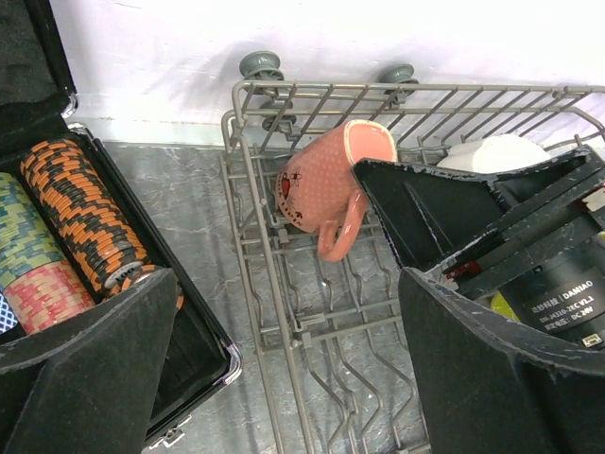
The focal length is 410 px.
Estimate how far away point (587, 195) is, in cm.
17.1
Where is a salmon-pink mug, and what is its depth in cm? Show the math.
Location: (320, 199)
Edge pixels: (304, 231), (360, 120)
Apparent size = √((360 - 304)² + (231 - 120)²) = 124 px
Physical size ≈ 9.5 cm
Distance = focal length · physical size / apparent size = 410 · 9.5 / 124 = 31.4 cm
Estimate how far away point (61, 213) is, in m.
0.26
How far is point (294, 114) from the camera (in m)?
0.32
